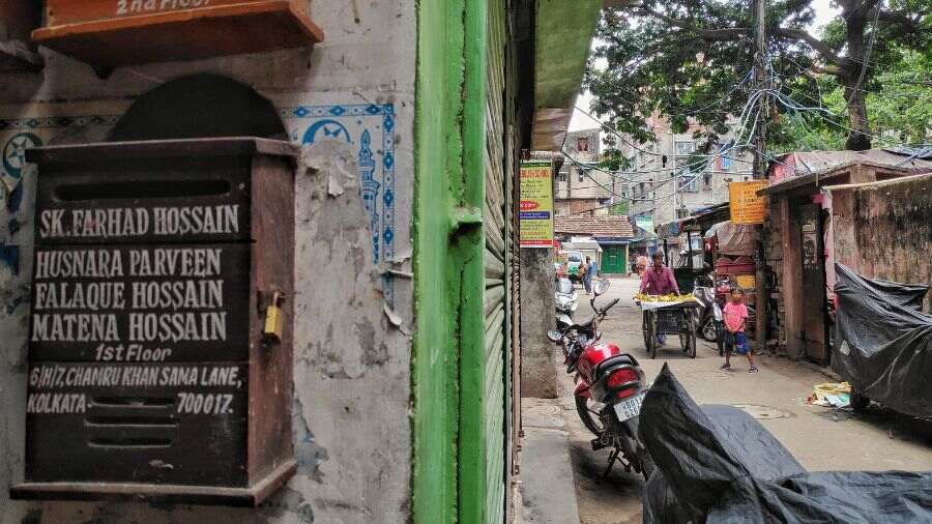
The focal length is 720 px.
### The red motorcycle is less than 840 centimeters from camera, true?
yes

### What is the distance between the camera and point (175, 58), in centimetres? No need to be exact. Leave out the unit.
193

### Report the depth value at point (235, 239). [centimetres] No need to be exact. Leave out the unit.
182

